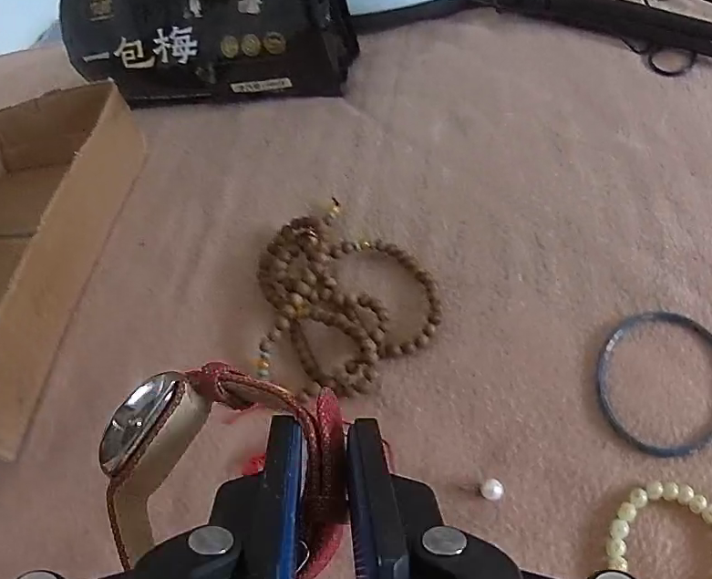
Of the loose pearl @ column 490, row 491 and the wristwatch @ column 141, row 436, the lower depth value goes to the wristwatch.
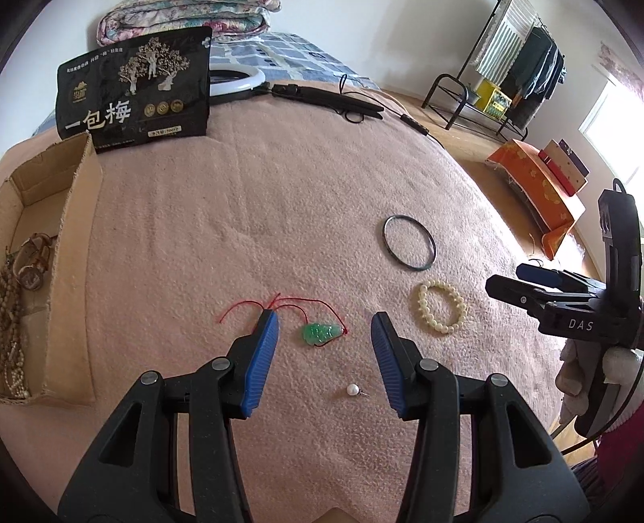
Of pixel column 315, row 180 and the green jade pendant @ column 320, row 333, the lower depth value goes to the green jade pendant @ column 320, row 333.
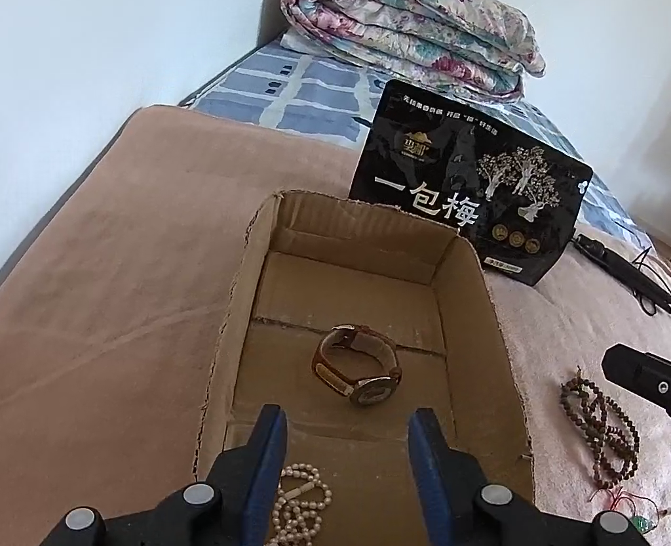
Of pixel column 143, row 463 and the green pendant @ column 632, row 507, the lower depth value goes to pixel column 143, row 463.
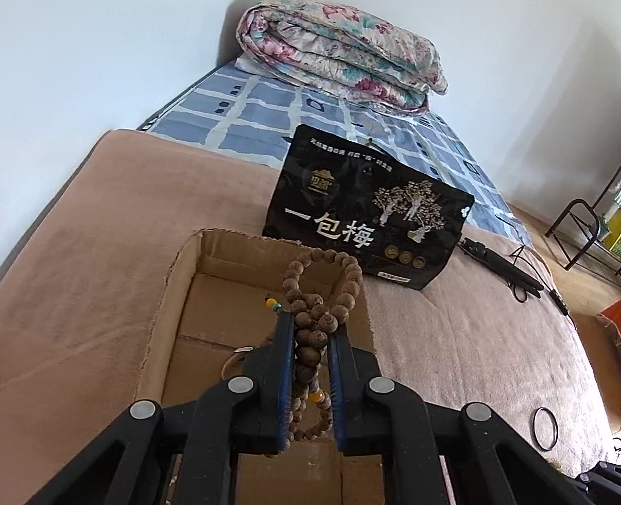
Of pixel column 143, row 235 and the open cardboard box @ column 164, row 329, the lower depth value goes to the open cardboard box @ column 164, row 329.
